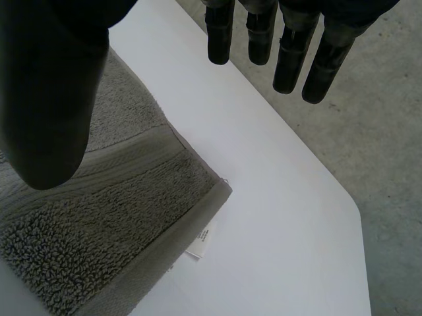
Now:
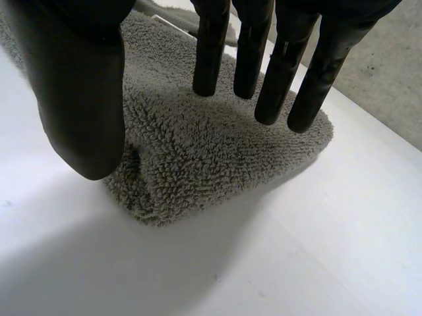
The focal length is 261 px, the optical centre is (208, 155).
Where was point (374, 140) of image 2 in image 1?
[247, 117]
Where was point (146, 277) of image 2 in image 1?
out of view
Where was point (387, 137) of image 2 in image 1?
[264, 116]
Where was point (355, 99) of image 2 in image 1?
[250, 78]
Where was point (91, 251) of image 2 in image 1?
out of view
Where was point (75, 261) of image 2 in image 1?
out of view
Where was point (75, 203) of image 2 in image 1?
out of view
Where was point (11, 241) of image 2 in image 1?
out of view
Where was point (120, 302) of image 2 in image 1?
out of view
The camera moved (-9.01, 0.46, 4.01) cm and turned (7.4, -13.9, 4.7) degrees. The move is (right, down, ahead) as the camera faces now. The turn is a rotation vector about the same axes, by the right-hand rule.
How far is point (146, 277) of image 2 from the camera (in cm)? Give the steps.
Same point in image 1: out of view, so can't triangulate
Depth ≈ 11.3 cm
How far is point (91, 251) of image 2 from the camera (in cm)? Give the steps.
Same point in image 1: out of view, so can't triangulate
Depth ≈ 11.1 cm
